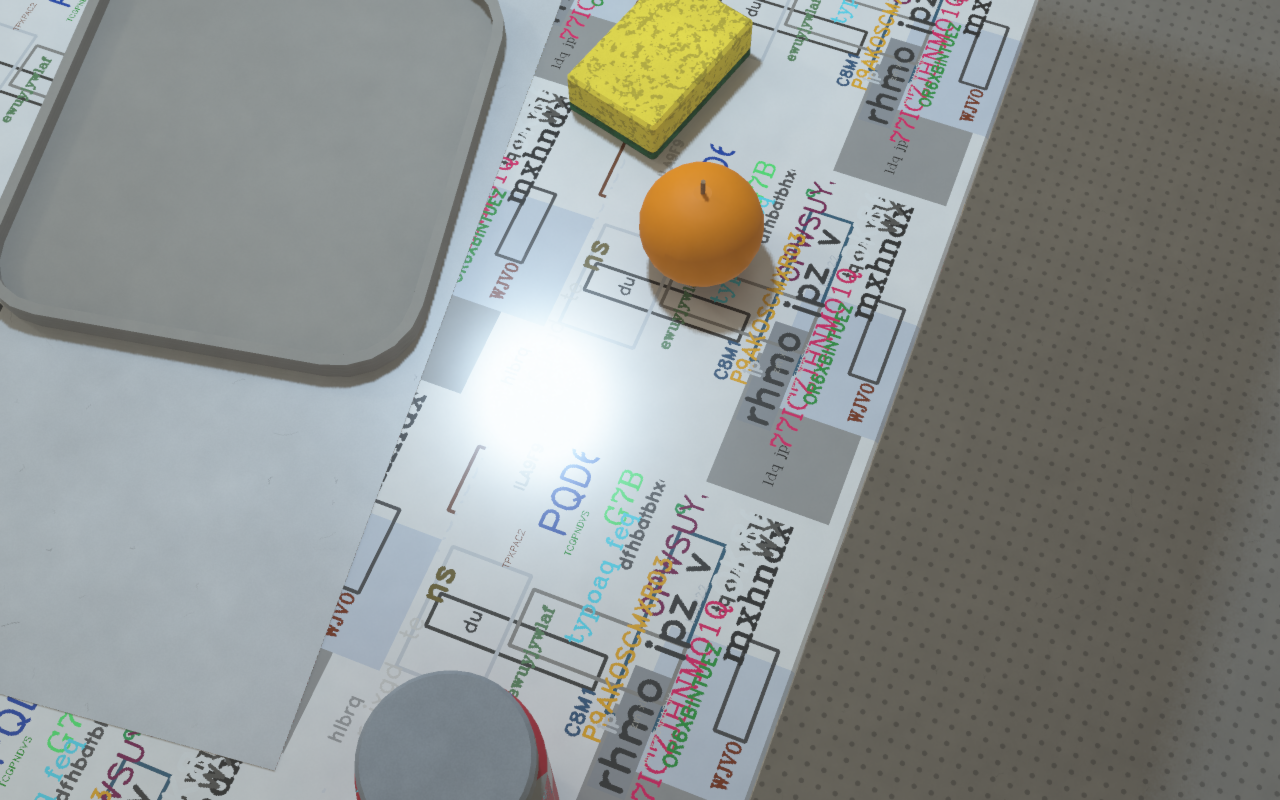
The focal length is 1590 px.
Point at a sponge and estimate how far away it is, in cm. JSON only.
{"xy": [659, 69], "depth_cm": 89.6}
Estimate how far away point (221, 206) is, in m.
0.892
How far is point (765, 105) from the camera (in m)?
0.922
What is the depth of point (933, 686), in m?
1.536
